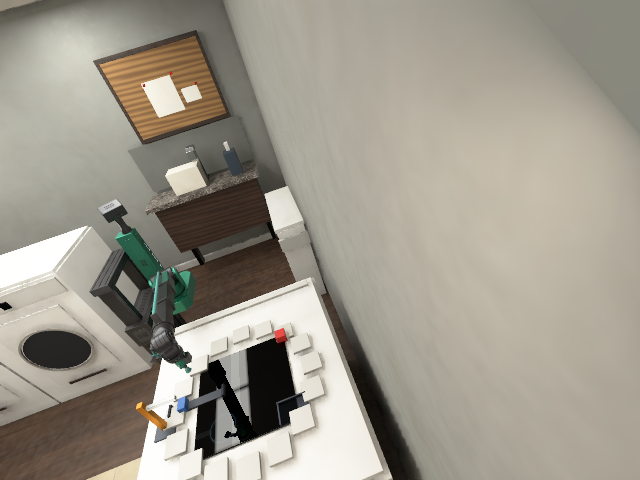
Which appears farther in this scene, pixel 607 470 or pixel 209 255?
pixel 209 255

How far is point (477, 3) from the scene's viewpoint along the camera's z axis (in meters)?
0.164

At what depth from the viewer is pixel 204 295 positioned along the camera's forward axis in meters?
3.499

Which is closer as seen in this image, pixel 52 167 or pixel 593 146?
pixel 593 146

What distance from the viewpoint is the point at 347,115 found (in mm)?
449

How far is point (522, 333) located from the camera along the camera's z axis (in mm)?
229

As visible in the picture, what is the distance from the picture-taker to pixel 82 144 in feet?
10.015

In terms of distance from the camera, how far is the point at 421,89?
243 millimetres

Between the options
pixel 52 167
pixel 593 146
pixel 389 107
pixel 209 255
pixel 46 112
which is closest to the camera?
pixel 593 146

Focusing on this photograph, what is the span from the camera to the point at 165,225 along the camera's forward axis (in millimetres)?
3228

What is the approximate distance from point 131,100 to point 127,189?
37.80 inches

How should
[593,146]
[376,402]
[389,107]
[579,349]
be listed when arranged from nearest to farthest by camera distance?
1. [593,146]
2. [579,349]
3. [389,107]
4. [376,402]

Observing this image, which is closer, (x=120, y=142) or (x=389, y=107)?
(x=389, y=107)

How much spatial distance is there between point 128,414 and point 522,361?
3.144 meters

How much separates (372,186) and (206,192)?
295.2 cm

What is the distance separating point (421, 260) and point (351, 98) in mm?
233

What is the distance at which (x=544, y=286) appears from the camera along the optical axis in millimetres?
190

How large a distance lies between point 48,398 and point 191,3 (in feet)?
12.333

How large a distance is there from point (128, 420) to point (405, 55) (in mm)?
3172

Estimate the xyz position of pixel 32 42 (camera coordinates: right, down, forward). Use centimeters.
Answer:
(-245.9, -168.9, 258.5)

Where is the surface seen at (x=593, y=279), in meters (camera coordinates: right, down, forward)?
(0.141, 0.020, 0.156)

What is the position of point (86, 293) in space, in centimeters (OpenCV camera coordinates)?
(-182.1, 41.7, 235.7)

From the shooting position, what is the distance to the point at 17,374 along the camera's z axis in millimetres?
2494
